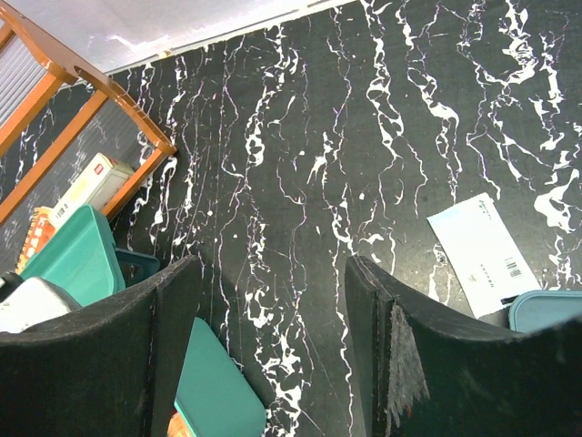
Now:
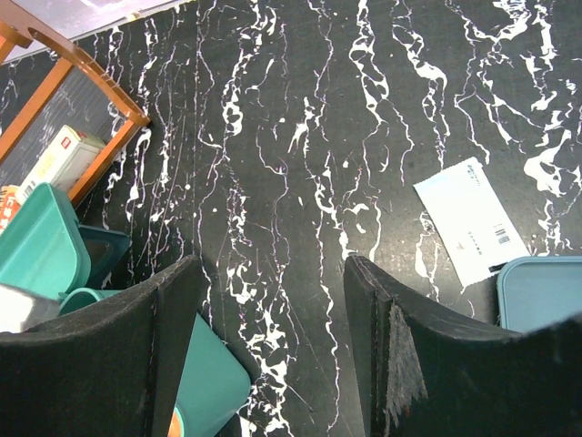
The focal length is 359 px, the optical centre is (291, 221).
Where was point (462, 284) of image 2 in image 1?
[474, 315]
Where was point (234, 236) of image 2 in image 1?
[253, 261]
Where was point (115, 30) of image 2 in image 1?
[148, 66]
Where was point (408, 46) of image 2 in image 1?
[422, 88]
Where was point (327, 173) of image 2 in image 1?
[344, 204]
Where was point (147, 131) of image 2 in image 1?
[174, 159]
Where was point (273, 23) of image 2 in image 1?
[295, 63]
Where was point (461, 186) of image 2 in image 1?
[473, 220]
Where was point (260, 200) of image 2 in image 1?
[279, 228]
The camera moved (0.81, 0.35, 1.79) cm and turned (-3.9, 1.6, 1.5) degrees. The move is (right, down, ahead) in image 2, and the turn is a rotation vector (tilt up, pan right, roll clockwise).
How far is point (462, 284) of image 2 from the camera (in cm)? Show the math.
In image 1: (474, 315)
Lens distortion: small
Without the rotation = (474, 315) rotated by (3.9, -1.6, -1.5) degrees = (461, 284)
Shift in x = 461 − 462 = -1 px, too small to triangulate
Depth by eye ≈ 31.1 cm
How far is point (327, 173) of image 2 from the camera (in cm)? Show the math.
In image 1: (344, 204)
Lens distortion: small
Without the rotation = (344, 204) rotated by (3.9, -1.6, -1.5) degrees = (333, 178)
Shift in x = 333 − 327 = 6 px, too small to triangulate
Depth by eye ≈ 36.9 cm
